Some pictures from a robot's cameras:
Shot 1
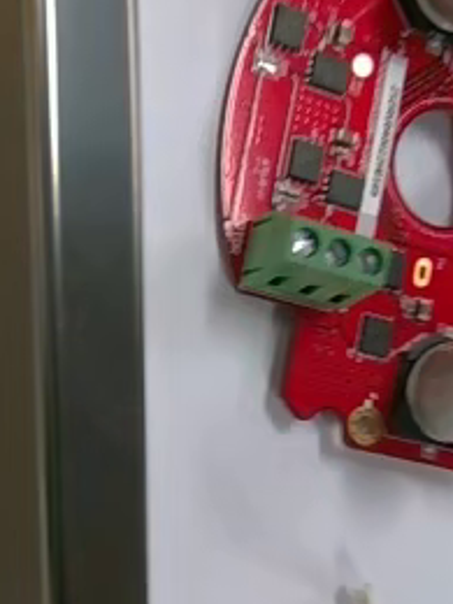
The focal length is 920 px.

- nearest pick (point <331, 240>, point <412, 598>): point <331, 240>
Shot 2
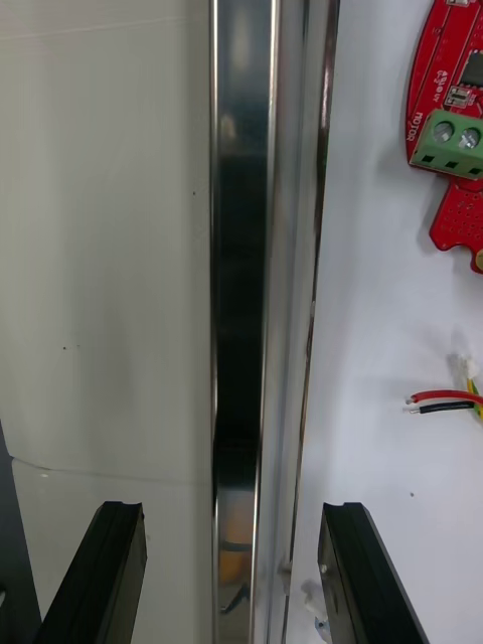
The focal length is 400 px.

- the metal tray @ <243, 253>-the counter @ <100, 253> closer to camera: the metal tray
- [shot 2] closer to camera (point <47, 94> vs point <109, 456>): point <47, 94>
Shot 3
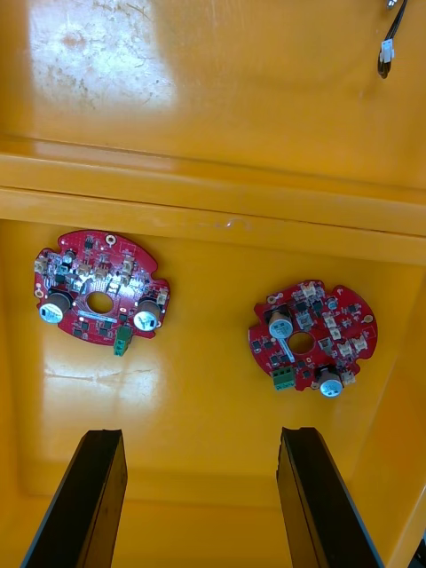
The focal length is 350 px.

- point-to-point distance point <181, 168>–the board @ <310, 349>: 16 centimetres
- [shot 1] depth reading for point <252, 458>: 14 centimetres
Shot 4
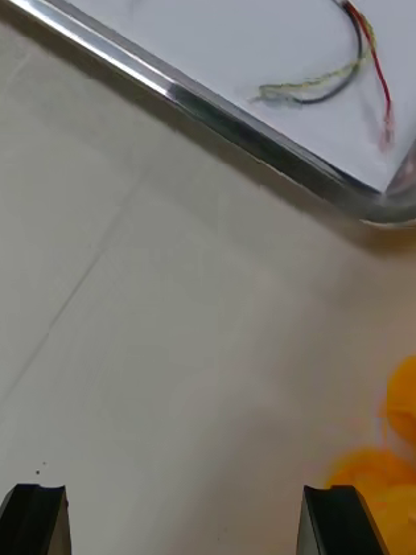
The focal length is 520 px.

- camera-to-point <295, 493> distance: 29 centimetres
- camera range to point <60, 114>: 29 centimetres
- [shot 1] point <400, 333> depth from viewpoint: 15 centimetres
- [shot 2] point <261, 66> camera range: 6 centimetres
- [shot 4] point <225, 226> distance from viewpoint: 29 centimetres
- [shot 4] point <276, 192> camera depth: 29 centimetres
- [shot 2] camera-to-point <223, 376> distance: 8 centimetres
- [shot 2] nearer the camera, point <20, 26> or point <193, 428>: point <20, 26>
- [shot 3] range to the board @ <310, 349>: 26 centimetres
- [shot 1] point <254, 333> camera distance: 14 centimetres
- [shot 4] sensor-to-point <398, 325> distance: 29 centimetres
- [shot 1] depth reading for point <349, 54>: 15 centimetres
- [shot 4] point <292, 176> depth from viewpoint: 27 centimetres
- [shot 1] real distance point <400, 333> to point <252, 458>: 3 centimetres
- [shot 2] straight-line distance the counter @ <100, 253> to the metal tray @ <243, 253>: 5 centimetres
